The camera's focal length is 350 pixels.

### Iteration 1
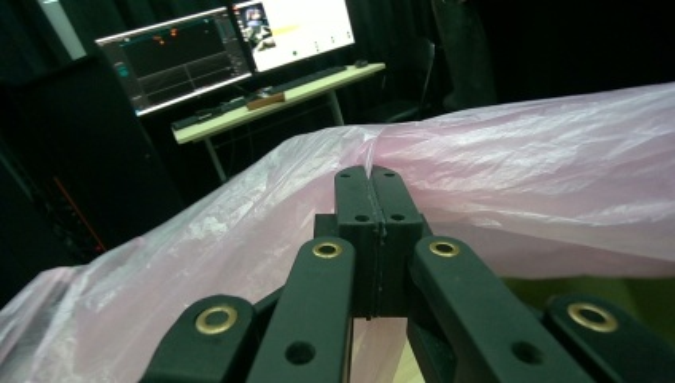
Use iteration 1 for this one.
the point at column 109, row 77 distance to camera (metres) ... 1.29
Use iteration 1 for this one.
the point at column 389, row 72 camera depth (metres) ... 2.20

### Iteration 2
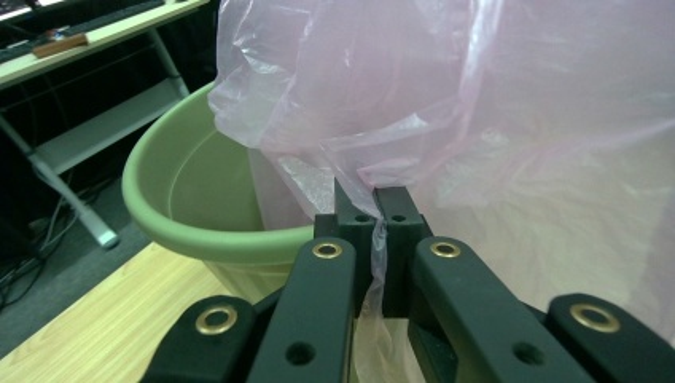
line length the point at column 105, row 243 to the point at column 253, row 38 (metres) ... 1.67
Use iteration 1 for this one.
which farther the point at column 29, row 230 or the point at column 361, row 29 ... point at column 361, row 29

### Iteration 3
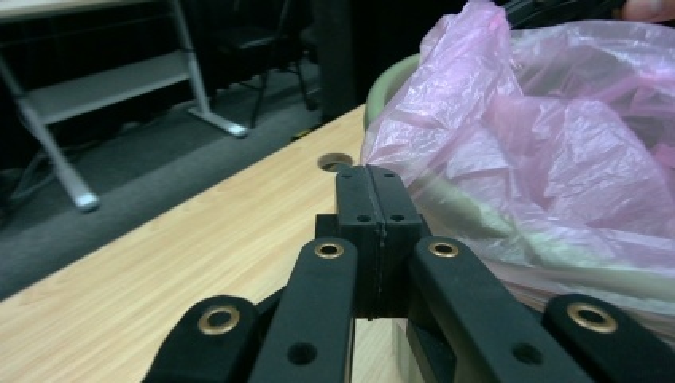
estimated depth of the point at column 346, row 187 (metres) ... 0.10
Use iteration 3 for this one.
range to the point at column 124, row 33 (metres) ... 1.64
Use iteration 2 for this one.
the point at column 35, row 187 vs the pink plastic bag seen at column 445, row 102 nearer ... pink plastic bag seen at column 445, row 102
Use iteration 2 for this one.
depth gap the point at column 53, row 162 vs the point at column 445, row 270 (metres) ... 1.48
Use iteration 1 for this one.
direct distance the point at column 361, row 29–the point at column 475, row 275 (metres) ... 2.26
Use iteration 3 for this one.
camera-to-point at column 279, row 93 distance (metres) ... 2.32
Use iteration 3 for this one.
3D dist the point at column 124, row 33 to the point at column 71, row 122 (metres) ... 0.51
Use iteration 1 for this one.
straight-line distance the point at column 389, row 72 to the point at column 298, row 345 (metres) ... 2.31
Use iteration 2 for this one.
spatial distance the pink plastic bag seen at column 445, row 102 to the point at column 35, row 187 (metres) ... 2.03
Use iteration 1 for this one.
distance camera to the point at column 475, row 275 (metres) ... 0.07
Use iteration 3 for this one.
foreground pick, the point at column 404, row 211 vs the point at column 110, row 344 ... point at column 404, row 211
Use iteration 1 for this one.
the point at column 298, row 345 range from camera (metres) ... 0.05
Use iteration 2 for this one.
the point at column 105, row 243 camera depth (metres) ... 1.47
